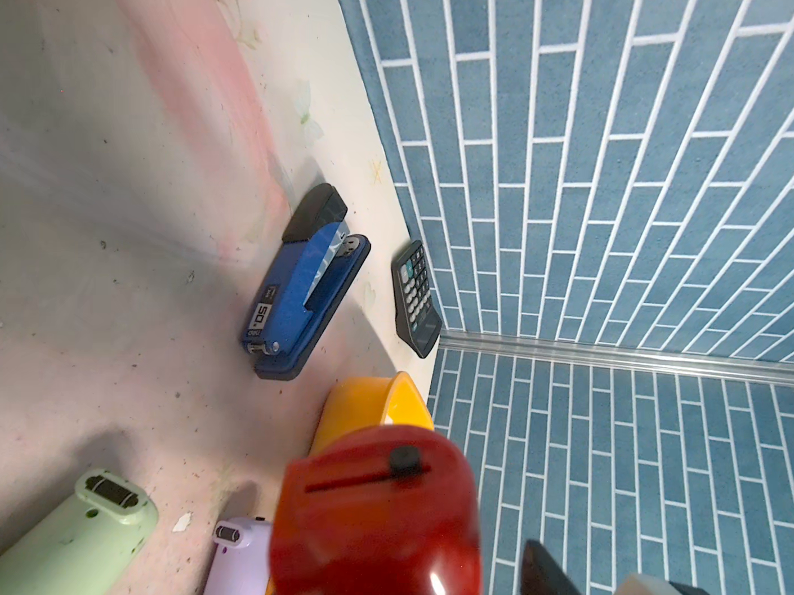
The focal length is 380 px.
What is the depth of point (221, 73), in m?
0.221
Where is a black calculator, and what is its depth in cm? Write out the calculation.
Pixel: (418, 318)
Opposite edges: (402, 253), (426, 356)
Span in the image = √((426 − 402)² + (356 − 253)²) = 106 px
Actual span ≈ 15.1 cm
Depth = focal length × actual span / span in the image = 380 × 15.1 / 106 = 54.1 cm
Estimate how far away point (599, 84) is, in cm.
37.1
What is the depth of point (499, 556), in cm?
68.4
